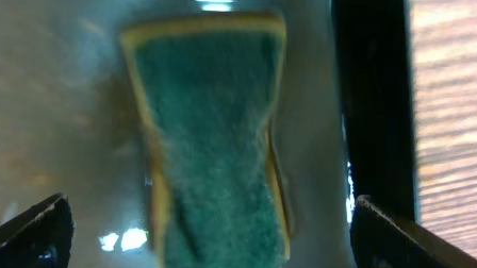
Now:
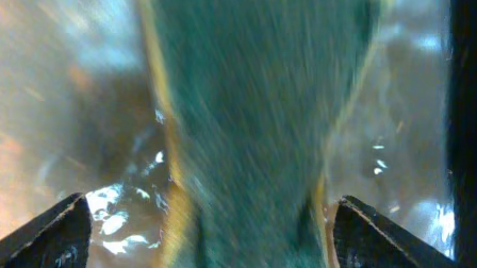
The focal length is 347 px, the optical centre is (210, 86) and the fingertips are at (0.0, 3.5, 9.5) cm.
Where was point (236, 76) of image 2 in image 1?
[191, 98]
